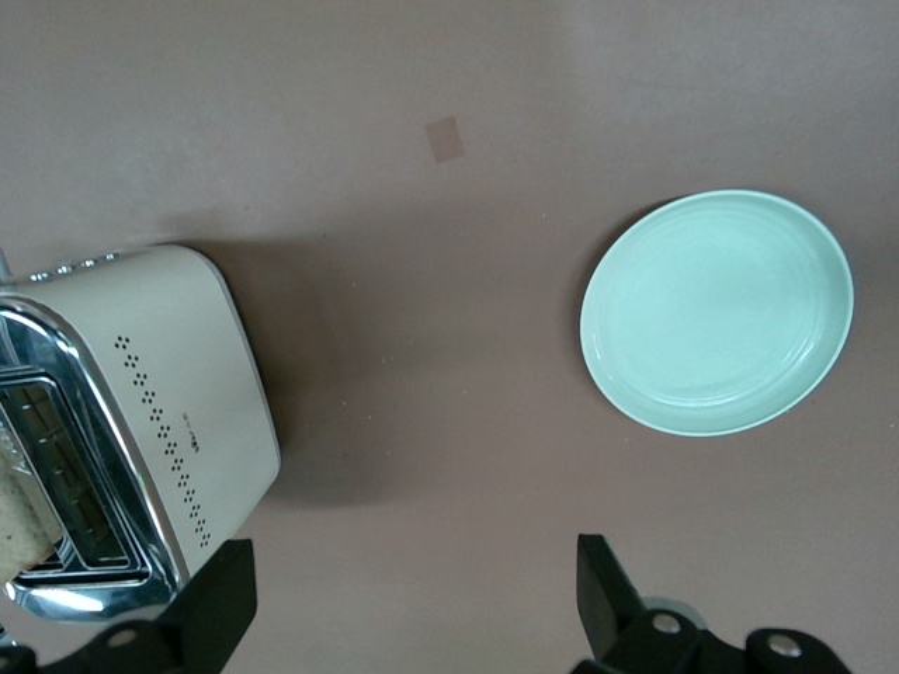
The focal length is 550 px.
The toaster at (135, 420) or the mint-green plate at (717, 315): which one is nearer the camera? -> the toaster
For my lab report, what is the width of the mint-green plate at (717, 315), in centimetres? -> 20 centimetres
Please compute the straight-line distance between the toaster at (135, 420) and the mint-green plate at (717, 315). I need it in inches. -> 17 inches
